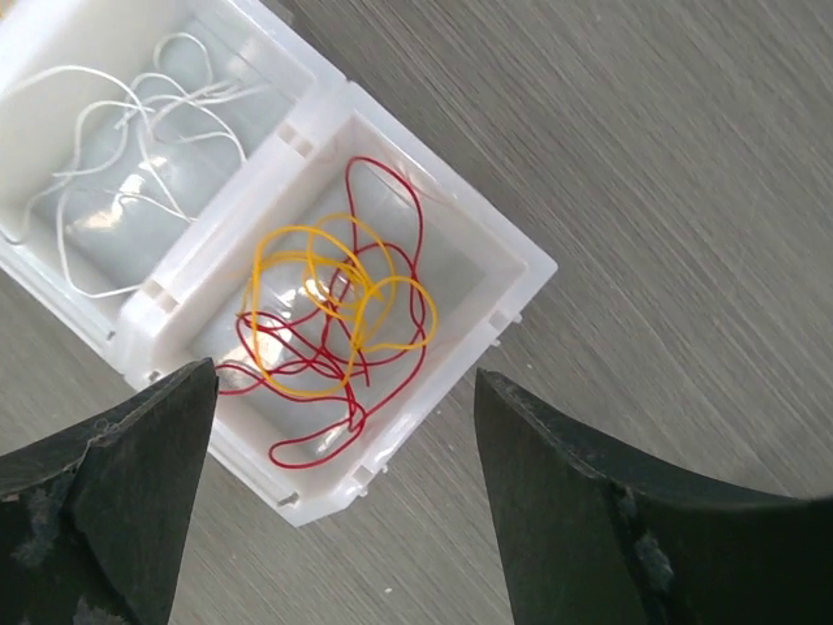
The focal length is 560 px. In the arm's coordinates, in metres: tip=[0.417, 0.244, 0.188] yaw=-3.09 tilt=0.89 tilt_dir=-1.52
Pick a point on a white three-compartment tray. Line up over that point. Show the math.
White three-compartment tray: at (345, 98)
Where the gripper would land: (350, 347)
Offset right in the image ≈ 0.000 m
Offset up in the image ≈ 0.109 m
Image right, in the arm's axes = (cos(yaw), sin(yaw)) = (cos(-3.09), sin(-3.09)) = (-0.999, -0.052)
Image up, in the arm's axes = (-sin(yaw), cos(yaw)) = (0.052, -0.999)
Move = offset right * image right + offset up * image up = 0.000 * (-0.999, -0.052) + 0.109 * (0.052, -0.999) = (0.006, -0.109) m
Goal = tip + move = (0.417, 0.244) + (0.006, -0.109) = (0.423, 0.135) m
Length of the move = sqrt(0.006^2 + (-0.109)^2) = 0.109 m
Lined up to begin with (within 0.02 m)? 0.109 >= 0.02, so no
